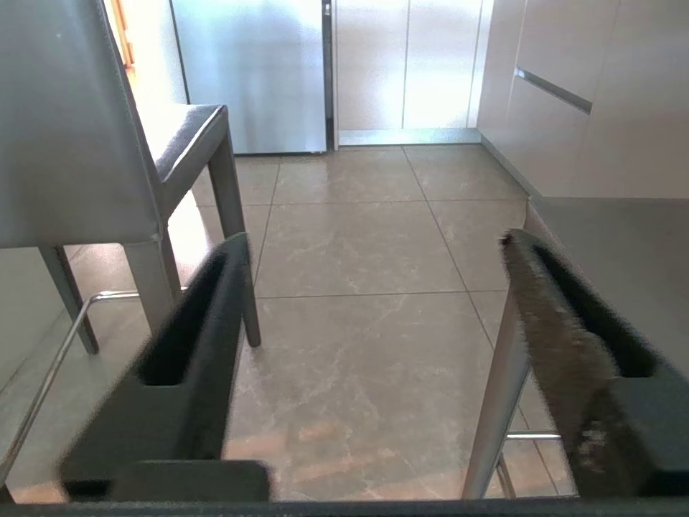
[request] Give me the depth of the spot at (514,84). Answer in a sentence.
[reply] Measured from the camera, the spot at (514,84) is 177 cm away.
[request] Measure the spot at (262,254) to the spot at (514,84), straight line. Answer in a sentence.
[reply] The spot at (514,84) lies at a distance from the spot at (262,254) of about 117 cm.
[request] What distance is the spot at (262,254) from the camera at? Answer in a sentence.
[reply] The spot at (262,254) has a depth from the camera of 147 cm.
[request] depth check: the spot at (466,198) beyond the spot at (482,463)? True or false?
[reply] true
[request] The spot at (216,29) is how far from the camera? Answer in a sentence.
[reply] In this image, the depth of the spot at (216,29) is roughly 194 cm.
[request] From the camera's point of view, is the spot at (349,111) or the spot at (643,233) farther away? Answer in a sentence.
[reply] Of the pair the spot at (643,233) and the spot at (349,111), the one farther out is the spot at (349,111).
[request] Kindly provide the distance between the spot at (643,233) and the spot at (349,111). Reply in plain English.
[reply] Straight-line distance, the spot at (643,233) to the spot at (349,111): 194 cm.
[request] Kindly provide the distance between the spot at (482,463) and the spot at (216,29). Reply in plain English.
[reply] Straight-line distance, the spot at (482,463) to the spot at (216,29): 194 cm.
